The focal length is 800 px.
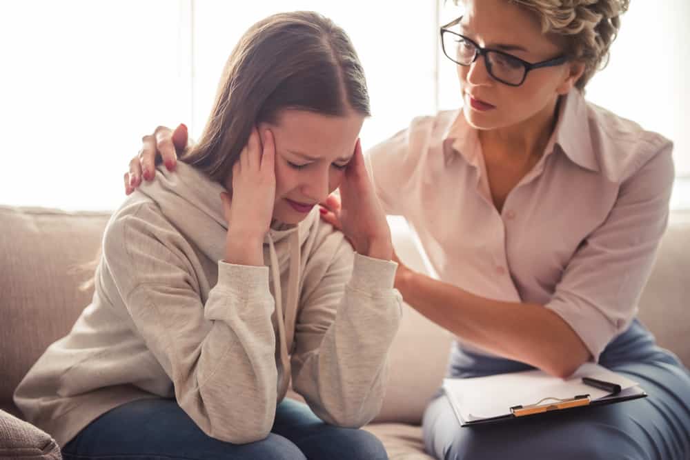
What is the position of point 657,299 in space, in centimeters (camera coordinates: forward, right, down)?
(202, 79, 18)

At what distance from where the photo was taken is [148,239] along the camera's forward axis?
1.21m

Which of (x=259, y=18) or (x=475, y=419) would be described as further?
(x=259, y=18)

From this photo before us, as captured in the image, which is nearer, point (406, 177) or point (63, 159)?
point (406, 177)

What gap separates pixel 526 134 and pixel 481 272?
307 millimetres

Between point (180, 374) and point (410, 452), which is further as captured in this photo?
point (410, 452)

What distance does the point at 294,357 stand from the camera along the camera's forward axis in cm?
138

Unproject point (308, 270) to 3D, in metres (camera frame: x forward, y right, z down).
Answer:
(1.40, -0.06, 0.07)

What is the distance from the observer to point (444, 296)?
158 cm

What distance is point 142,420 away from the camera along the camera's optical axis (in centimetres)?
121

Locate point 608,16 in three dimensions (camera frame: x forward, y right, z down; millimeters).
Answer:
(1533, 508, -410)

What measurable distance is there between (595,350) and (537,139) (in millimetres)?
457

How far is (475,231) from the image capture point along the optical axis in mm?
1652

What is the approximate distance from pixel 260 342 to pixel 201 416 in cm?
14

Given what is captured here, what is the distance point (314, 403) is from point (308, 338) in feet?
0.38

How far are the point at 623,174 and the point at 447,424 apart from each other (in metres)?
0.61

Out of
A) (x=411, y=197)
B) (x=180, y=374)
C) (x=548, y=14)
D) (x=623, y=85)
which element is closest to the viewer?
(x=180, y=374)

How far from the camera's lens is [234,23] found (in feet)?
8.00

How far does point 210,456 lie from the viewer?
3.73 feet

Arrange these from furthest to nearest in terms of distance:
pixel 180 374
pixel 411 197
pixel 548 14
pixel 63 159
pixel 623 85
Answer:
pixel 623 85 > pixel 63 159 > pixel 411 197 > pixel 548 14 > pixel 180 374

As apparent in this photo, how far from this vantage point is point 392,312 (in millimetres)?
1286

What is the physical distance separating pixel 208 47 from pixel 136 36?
215 mm

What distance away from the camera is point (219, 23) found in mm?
2434
